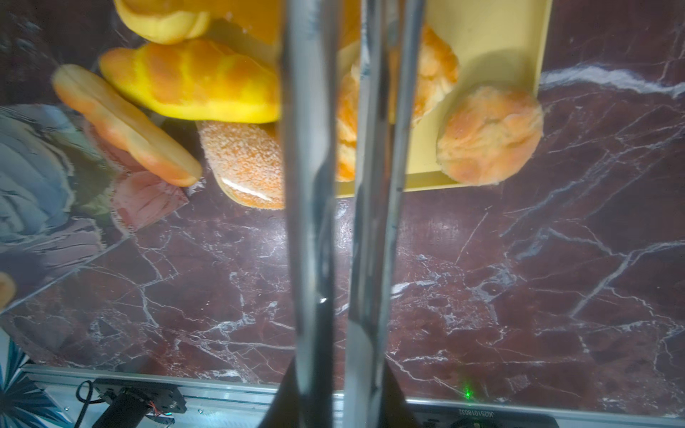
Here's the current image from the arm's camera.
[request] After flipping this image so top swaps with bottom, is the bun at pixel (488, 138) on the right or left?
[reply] right
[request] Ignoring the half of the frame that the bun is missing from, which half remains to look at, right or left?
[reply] right
